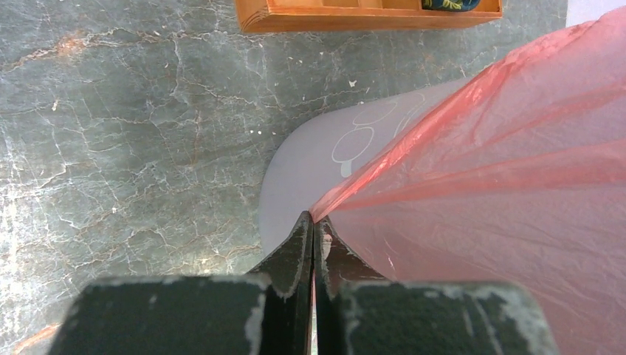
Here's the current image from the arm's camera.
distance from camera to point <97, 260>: 8.2 inches
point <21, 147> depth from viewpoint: 7.2 inches
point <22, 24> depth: 7.1 inches
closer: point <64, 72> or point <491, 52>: point <64, 72>
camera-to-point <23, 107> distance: 7.2 inches
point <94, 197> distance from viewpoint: 8.1 inches
